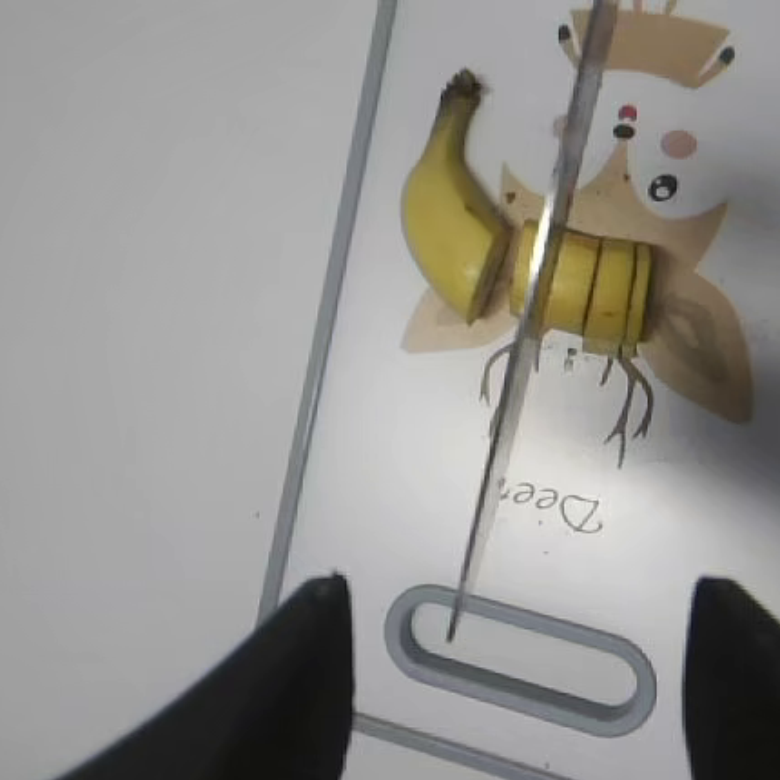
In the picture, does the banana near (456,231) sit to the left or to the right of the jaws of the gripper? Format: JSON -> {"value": "left"}
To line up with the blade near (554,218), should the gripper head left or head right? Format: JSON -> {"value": "right"}
